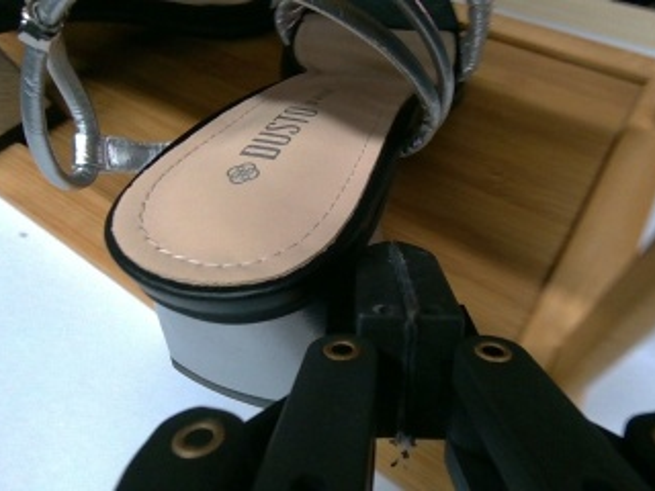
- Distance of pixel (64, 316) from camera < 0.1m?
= no
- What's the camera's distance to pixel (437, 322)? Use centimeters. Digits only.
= 7.2
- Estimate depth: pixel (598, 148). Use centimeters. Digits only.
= 17.6
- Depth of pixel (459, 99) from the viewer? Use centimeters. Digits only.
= 19.3
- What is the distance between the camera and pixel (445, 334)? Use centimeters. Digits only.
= 7.2
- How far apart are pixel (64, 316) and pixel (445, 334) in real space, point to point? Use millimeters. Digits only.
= 131
